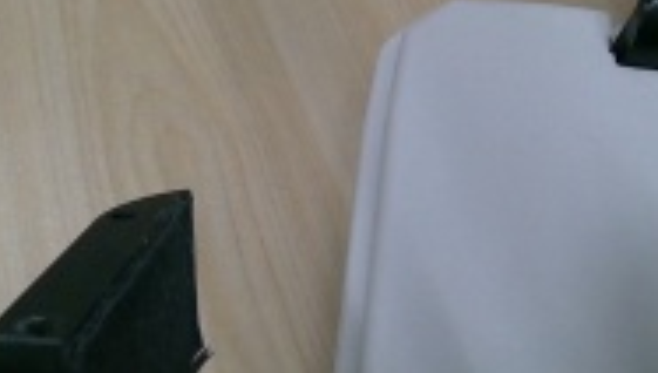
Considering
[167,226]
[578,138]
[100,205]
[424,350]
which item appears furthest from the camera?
[100,205]

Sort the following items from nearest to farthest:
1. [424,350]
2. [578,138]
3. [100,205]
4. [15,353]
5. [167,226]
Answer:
[15,353] < [167,226] < [424,350] < [578,138] < [100,205]

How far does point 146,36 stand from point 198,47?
15mm

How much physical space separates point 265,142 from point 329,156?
17 millimetres

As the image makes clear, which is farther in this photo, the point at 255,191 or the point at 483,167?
the point at 255,191

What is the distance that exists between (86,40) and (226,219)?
6.8 cm

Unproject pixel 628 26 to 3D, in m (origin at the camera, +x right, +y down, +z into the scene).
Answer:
(0.071, -0.038, 0.178)

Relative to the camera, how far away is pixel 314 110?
20.7cm

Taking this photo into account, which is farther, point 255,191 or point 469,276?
point 255,191

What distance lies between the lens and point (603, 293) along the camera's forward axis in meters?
0.16

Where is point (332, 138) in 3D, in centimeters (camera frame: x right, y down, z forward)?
(0.1, -1.3, 20.3)

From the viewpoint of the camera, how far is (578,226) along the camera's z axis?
16.3 cm

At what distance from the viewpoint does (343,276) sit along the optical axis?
187 millimetres

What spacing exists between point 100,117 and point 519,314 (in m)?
0.12

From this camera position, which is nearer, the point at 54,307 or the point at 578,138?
the point at 54,307

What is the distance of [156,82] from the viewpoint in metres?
0.21

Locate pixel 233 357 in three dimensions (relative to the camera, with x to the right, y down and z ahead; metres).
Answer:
(-0.022, 0.039, 0.178)

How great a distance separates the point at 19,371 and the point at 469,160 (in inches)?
4.66

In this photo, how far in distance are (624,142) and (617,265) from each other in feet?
0.10

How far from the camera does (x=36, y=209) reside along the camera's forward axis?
0.19m

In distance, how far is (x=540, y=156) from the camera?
170 millimetres

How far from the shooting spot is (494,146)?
6.75 inches

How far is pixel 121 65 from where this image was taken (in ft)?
0.69
